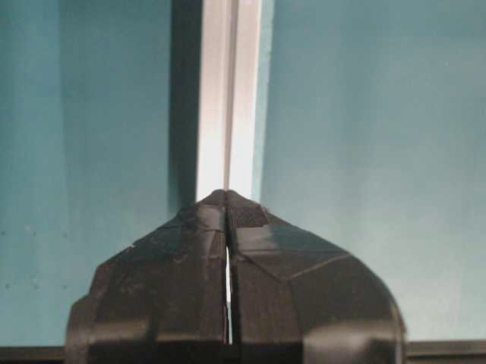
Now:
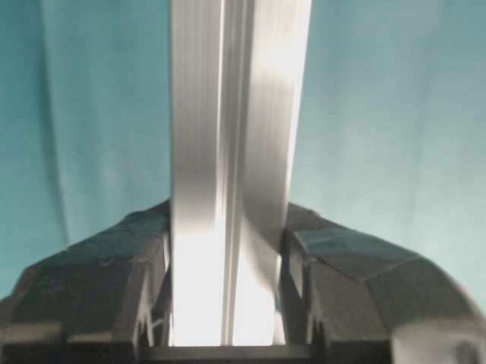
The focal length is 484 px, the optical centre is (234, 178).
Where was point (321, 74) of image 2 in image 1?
[334, 109]
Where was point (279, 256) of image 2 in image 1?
moved
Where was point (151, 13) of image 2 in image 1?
[112, 21]
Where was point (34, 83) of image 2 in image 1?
out of view
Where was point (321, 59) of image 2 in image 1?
[335, 89]
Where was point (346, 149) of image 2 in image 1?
[366, 210]
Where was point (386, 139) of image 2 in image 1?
[420, 199]
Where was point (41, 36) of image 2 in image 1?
out of view
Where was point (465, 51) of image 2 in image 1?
out of view
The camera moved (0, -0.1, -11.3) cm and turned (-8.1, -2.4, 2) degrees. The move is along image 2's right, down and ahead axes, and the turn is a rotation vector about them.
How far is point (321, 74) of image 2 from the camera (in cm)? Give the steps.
In image 1: (334, 109)
Lens distortion: small
Without the rotation = (334, 109) rotated by (8.1, 2.4, -2) degrees = (355, 32)
Disparity in y = 32 - 74 = -42 px
Pixels from centre = 32 - 178 = -146 px
Depth = (focal length × move down - pixels from centre × move ahead) / disparity = (484 × (-0.1) - (-146) × (-11.3)) / (-42) = (-48.4 - 1649.8) / (-42) = -1698.2 / (-42) = 40.4 cm
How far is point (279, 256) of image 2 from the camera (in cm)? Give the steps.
In image 1: it moved, so can't triangulate
Estimated depth ≈ 12.1 cm
